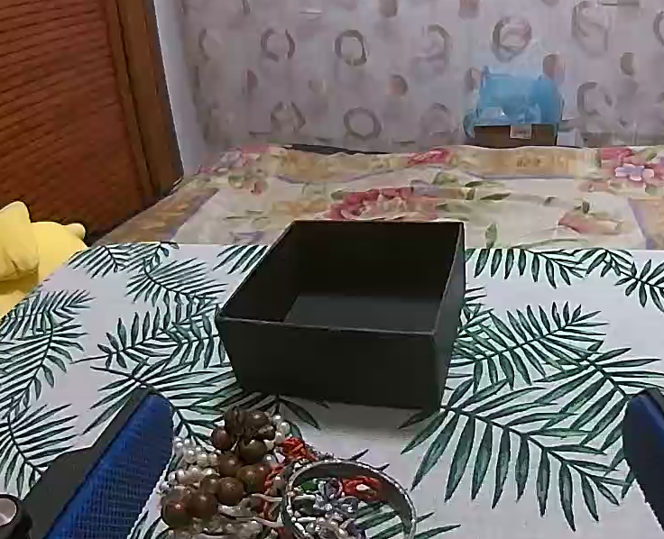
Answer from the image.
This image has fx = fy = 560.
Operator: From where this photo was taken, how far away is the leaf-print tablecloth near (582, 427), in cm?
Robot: Approx. 26.9 cm.
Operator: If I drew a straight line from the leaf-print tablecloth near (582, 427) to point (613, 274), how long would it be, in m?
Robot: Approx. 0.165 m.
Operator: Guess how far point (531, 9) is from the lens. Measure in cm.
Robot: Approx. 184.1 cm.
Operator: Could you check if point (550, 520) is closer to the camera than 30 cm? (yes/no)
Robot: Yes.
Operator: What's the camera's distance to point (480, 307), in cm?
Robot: Approx. 38.2 cm.
